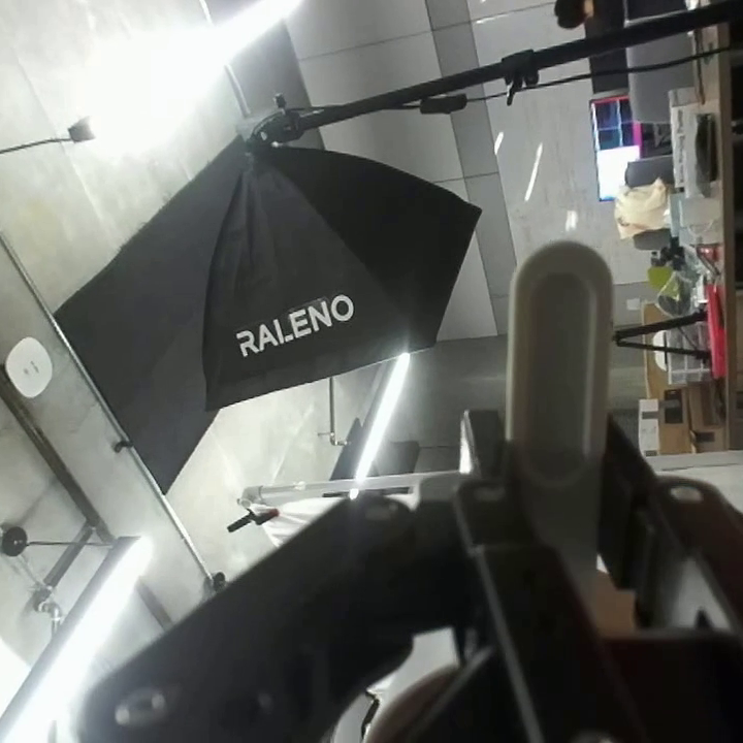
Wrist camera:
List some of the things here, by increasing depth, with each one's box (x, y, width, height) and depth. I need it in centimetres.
1. white round ceiling device: [5, 337, 48, 61], 287.0 cm
2. beige cloth bag: [615, 179, 55, 60], 340.7 cm
3. fluorescent tube light: [85, 0, 216, 154], 365.4 cm
4. computer monitor: [590, 95, 51, 106], 523.3 cm

